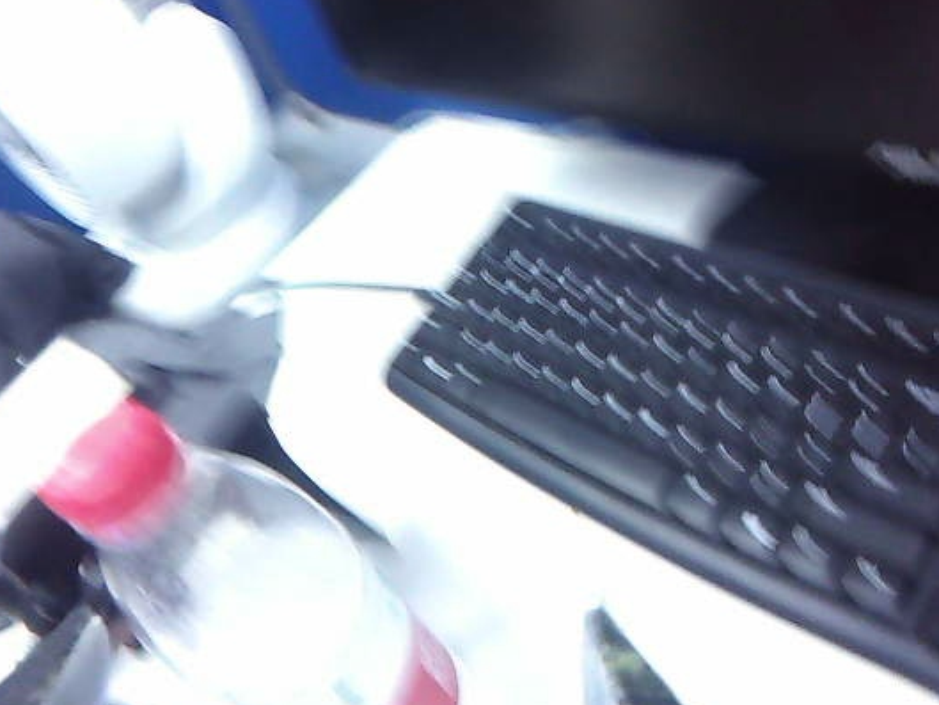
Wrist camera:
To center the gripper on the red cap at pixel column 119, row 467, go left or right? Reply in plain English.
To bring the tool in line with the red cap at pixel column 119, row 467, nudge it left.
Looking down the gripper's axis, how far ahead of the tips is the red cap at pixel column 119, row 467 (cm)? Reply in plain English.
The approach depth from the fingertips to the red cap at pixel column 119, row 467 is about 8.5 cm.
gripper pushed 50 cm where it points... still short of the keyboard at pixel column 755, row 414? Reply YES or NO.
NO.
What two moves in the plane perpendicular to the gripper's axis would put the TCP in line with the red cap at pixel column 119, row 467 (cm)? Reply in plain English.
The alignment correction needed for the red cap at pixel column 119, row 467 in the gripper's frame is 6.6 cm to the left and 5.8 cm down.
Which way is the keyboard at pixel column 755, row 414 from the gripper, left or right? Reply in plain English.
The keyboard at pixel column 755, row 414 is positioned to the gripper's right.
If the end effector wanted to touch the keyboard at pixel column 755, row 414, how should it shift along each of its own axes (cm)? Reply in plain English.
Using the gripper's own axes, the move from the fingertips to the keyboard at pixel column 755, row 414 is 15.4 cm to the right, 14.8 cm down and 22.0 cm forward.
